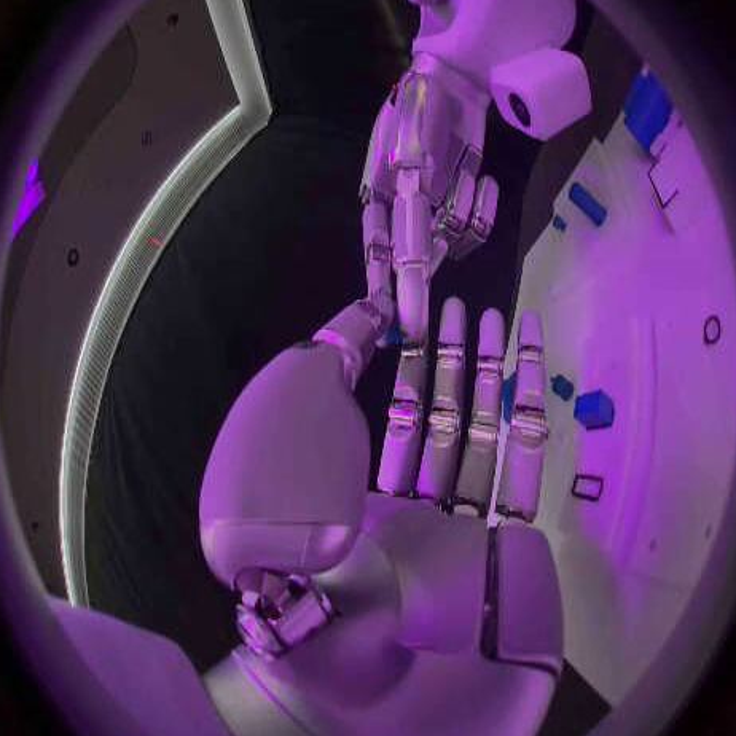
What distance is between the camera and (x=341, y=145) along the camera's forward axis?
0.83m

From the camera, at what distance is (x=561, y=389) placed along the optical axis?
12.9 centimetres

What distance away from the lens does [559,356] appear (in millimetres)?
151

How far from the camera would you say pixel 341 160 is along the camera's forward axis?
2.649 feet

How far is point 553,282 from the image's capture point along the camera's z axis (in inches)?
7.33

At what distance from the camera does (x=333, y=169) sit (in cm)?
79.0

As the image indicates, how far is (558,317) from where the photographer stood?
0.17 metres

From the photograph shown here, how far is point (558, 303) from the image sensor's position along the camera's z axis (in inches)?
6.69

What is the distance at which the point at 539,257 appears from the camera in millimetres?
238
